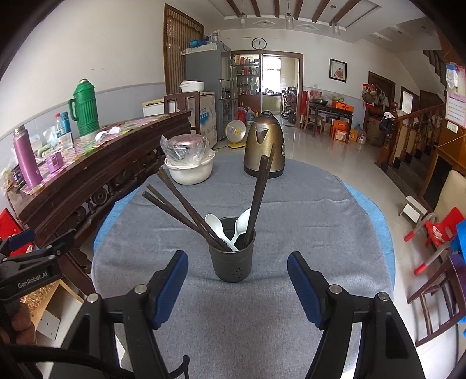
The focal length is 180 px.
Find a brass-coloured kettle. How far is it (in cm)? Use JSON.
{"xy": [266, 132], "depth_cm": 56.7}
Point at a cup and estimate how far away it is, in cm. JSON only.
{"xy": [232, 267], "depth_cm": 29.3}
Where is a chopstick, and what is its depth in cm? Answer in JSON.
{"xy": [196, 217], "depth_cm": 25.1}
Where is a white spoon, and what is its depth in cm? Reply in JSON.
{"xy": [211, 219], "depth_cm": 29.5}
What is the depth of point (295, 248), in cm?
39.0
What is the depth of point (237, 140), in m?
2.599
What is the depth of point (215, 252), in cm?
27.4
